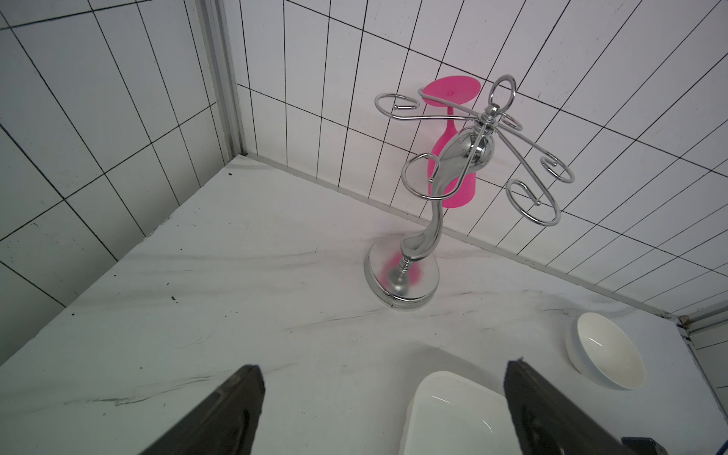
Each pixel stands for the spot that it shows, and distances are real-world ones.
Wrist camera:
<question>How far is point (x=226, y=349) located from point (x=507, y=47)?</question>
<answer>Looks like 57.2 cm.</answer>
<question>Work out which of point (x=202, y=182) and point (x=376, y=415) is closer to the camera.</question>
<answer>Point (x=376, y=415) is closer to the camera.</answer>
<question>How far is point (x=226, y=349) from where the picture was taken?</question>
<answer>Close to 35.1 cm.</answer>
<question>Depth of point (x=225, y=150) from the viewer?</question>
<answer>59.1 cm or so.</answer>
